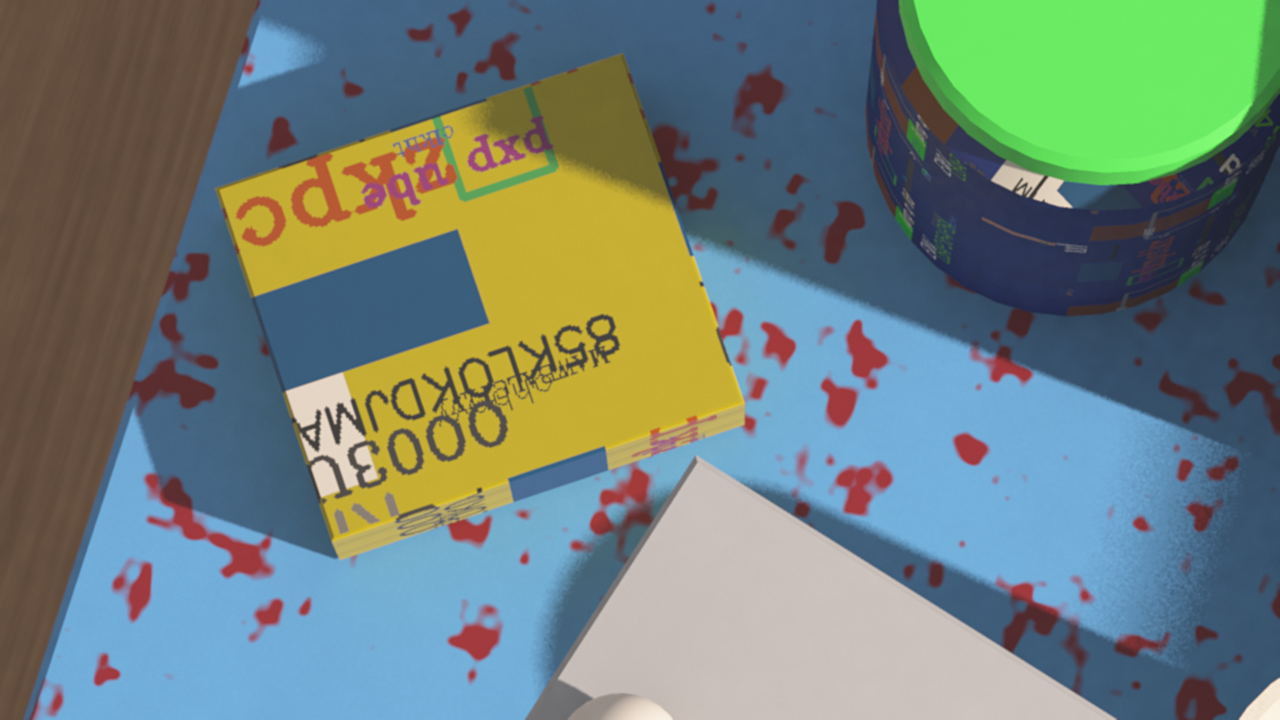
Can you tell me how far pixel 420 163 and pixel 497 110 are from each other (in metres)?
0.02

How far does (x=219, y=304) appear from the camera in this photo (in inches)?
46.80

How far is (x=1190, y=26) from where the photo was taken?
1.06m

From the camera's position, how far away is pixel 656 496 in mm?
1180

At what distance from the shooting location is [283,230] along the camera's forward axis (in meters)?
1.16

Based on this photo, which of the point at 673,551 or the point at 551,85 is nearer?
the point at 673,551

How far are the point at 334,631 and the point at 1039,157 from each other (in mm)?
203

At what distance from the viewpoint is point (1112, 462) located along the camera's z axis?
1180mm

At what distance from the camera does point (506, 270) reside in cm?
116.2

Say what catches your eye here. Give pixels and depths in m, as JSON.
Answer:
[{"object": "box", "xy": [481, 306], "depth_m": 1.160}]

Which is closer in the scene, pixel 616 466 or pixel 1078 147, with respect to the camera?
pixel 1078 147

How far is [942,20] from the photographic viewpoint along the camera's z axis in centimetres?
106.3

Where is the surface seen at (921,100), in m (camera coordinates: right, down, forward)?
(0.053, -0.049, 1.079)

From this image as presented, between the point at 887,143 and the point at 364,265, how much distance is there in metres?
0.11

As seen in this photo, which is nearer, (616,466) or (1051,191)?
(1051,191)

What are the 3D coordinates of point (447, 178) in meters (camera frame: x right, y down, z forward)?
(-0.039, -0.037, 1.165)

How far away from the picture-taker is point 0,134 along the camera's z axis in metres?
1.83

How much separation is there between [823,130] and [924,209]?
5.6 cm
